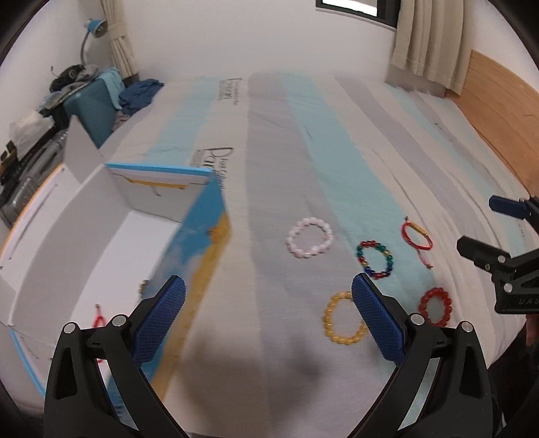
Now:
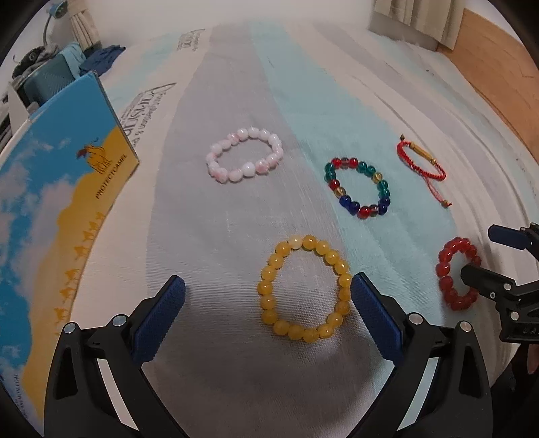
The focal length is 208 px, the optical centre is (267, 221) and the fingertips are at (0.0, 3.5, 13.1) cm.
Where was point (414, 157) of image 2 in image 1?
[412, 235]
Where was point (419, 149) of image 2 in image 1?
[417, 227]
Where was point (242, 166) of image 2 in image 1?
[311, 248]
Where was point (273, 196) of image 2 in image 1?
[329, 267]
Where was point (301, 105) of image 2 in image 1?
[340, 191]
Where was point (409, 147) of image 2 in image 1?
[410, 226]
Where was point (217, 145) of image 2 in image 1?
[292, 230]
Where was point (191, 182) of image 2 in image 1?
[278, 255]
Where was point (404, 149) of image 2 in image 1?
[406, 229]
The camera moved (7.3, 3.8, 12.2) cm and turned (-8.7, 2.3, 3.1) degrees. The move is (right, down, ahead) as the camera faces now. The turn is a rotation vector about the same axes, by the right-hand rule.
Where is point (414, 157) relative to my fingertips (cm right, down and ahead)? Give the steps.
Match in image 1: (412, 235)
Lens distortion: too large to triangulate
Estimated depth ≈ 19.4 cm
Right of the camera ≈ 17.5 cm
Down from the camera ≈ -7.6 cm
Offset = (right, down, depth) - fingertips = (17.5, -7.6, 19.4) - (0.0, 3.5, 13.1) = (17.5, -11.1, 6.3) cm
Would the fingertips close on that exact spot? no
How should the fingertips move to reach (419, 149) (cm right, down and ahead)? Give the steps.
Match in image 1: (417, 227)
Lens distortion: too large to triangulate
Estimated depth ≈ 19.7 cm
Right of the camera ≈ 19.1 cm
Down from the camera ≈ -9.0 cm
Offset = (right, down, depth) - fingertips = (19.1, -9.0, 19.7) - (0.0, 3.5, 13.1) = (19.1, -12.5, 6.6) cm
Would the fingertips close on that exact spot? no
